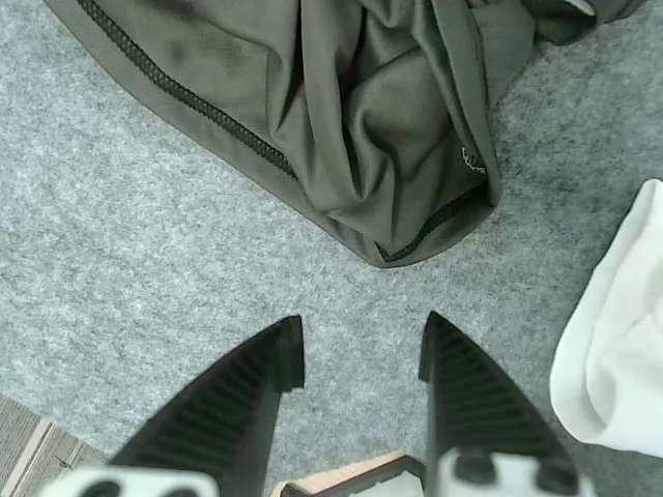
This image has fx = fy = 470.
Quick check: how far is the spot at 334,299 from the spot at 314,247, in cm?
2.7 cm or so.

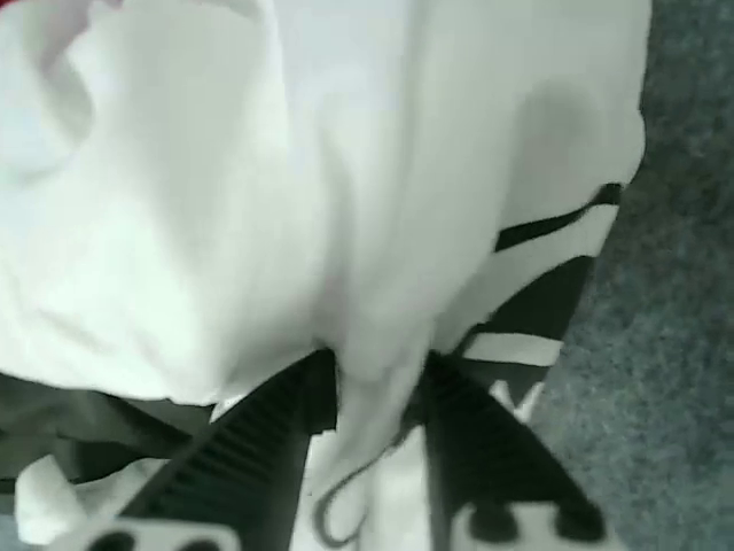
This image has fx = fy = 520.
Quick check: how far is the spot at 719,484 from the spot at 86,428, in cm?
19.9 cm or so.

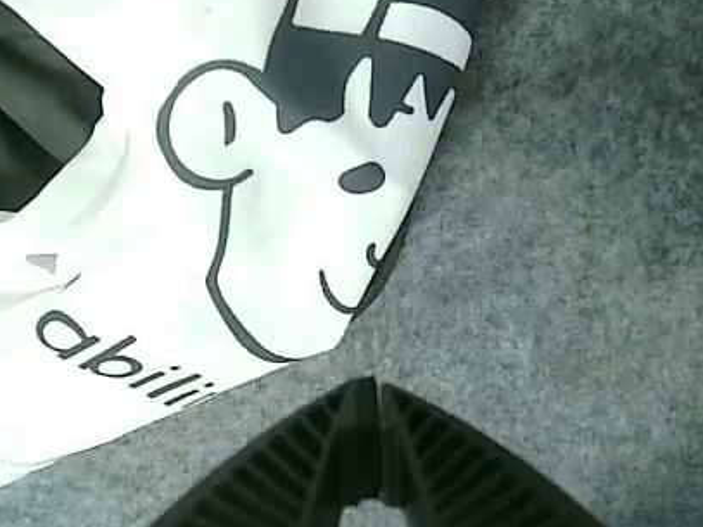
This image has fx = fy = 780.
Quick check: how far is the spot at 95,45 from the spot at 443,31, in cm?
7.2 cm or so.

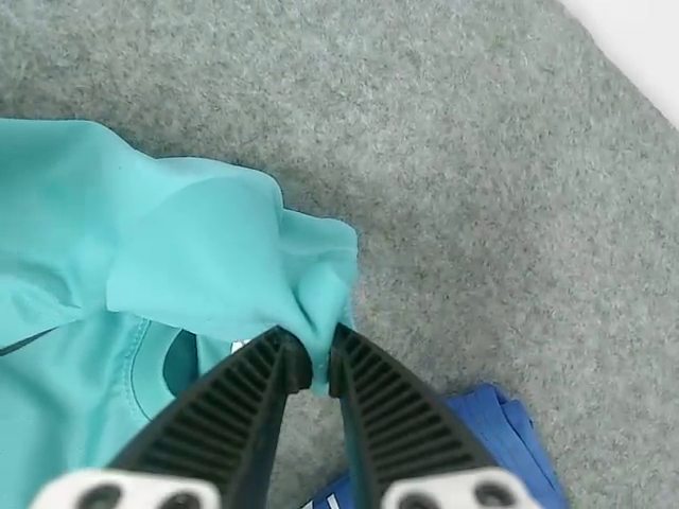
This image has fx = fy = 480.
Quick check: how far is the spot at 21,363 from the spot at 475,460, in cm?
20.7 cm or so.

